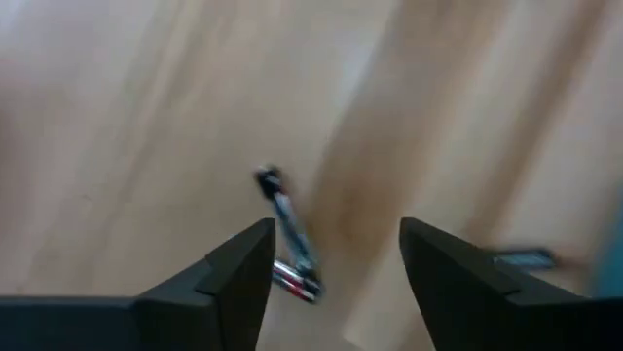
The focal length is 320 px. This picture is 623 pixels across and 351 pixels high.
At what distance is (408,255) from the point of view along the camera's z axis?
0.099 m

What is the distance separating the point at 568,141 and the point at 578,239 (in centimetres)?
4.6

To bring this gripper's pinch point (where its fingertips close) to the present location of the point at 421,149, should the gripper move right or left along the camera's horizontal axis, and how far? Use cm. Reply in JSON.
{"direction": "right", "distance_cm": 3.7}

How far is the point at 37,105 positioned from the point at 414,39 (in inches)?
6.20

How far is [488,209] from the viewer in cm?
14.1

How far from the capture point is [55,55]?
0.125 meters

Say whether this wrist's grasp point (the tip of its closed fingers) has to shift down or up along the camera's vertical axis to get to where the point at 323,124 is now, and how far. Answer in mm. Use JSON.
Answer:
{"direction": "up", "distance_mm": 42}

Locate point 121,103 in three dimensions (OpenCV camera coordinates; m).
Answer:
(-0.079, -0.031, 0.128)

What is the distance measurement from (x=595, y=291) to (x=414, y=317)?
0.288 feet

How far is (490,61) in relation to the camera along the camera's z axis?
13.7 centimetres

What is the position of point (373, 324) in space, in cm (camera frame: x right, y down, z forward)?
(2.7, 6.5, 14.1)

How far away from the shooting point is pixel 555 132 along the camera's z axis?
141mm

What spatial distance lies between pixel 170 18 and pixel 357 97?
8.3cm

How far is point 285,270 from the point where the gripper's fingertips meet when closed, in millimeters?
40

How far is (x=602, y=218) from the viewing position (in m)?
0.145

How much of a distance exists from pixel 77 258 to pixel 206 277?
0.103 m

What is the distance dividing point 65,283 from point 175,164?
2.69 inches

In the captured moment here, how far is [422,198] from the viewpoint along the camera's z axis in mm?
139

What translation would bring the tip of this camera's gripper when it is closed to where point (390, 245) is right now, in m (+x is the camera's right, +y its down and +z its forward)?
(0.024, 0.010, 0.030)

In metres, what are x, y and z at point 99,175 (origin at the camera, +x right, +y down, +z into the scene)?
(-0.088, -0.001, 0.129)

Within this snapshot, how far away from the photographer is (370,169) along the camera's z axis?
5.38 inches

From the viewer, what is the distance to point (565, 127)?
0.463 ft
